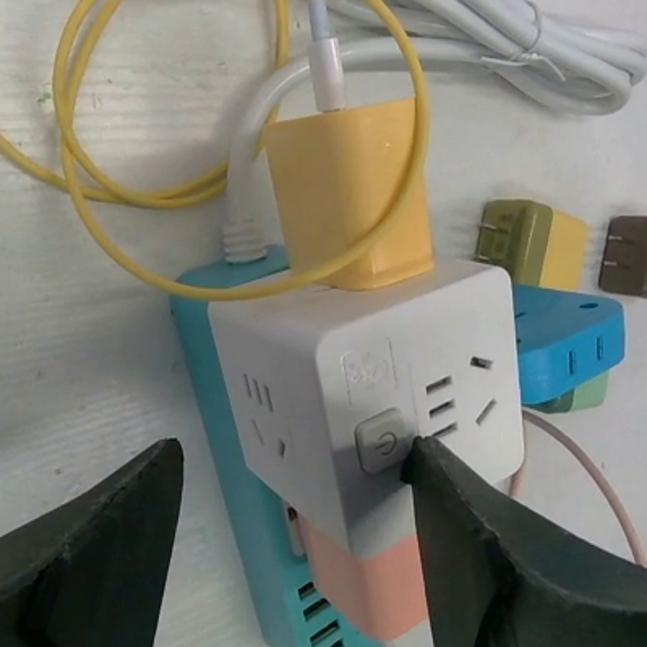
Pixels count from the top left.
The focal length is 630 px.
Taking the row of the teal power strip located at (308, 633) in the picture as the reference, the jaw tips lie above it.
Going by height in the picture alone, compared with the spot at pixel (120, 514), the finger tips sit higher.
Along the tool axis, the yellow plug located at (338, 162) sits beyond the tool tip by 0.04 metres.
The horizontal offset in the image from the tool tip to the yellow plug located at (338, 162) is 0.01 metres to the right.
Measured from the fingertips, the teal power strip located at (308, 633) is 0.10 metres away.
